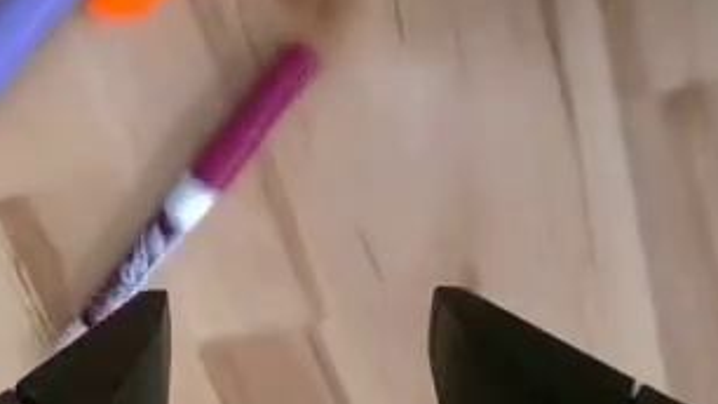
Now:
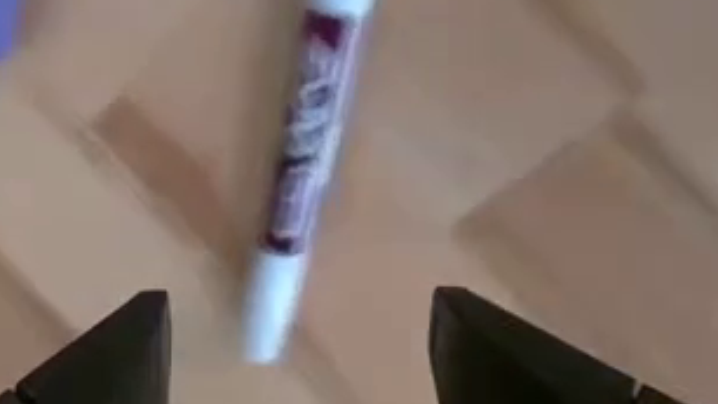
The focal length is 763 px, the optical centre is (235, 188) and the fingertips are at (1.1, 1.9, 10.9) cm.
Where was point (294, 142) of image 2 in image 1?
[127, 273]
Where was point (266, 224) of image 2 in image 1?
[86, 307]
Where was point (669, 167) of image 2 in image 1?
[326, 361]
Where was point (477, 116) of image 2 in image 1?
[233, 298]
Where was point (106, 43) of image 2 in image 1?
[25, 162]
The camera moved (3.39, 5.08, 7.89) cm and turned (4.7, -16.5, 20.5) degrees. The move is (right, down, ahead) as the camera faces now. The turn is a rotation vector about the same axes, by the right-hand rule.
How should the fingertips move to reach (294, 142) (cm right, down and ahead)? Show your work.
Same point in image 1: (127, 273)
Lens distortion: small
With the camera's turn undone = (127, 273) rotated by (-4.7, 16.5, -20.5) degrees = (393, 331)
Disparity in y = 331 - 142 = 189 px
Pixels from centre = 331 - 188 = 143 px
Depth = (focal length * move down - pixels from centre * move ahead) / disparity = (763 * 5.08 - 143 * 7.89) / 189 = (3876.04 - 1128.27) / 189 = 2747.77 / 189 = 14.5 cm
Right of the camera = (x - centre x) * depth / focal length = (294 - 235) * 14.5 / 763 = 1.1 cm
Down from the camera = (y - centre y) * depth / focal length = (142 - 188) * 14.5 / 763 = -0.9 cm
Offset = (right, down, depth) - fingertips = (1.1, -0.9, 14.5) - (1.1, 1.9, 10.9) = (0.0, -2.8, 3.6) cm
If I closed now, would that point be between the fingertips? no
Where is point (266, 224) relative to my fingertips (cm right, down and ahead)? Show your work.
Same point in image 1: (86, 307)
Lens distortion: small
With the camera's turn undone = (86, 307) rotated by (-4.7, 16.5, -20.5) degrees = (366, 376)
Disparity in y = 376 - 224 = 152 px
Pixels from centre = 376 - 188 = 188 px
Depth = (focal length * move down - pixels from centre * move ahead) / disparity = (763 * 5.08 - 188 * 7.89) / 152 = (3876.04 - 1483.32) / 152 = 2392.72 / 152 = 15.7 cm
Right of the camera = (x - centre x) * depth / focal length = (266 - 235) * 15.7 / 763 = 0.6 cm
Down from the camera = (y - centre y) * depth / focal length = (224 - 188) * 15.7 / 763 = 0.7 cm
Offset = (right, down, depth) - fingertips = (0.6, 0.7, 15.7) - (1.1, 1.9, 10.9) = (-0.5, -1.2, 4.8) cm
If I closed now, would that point be between the fingertips? no
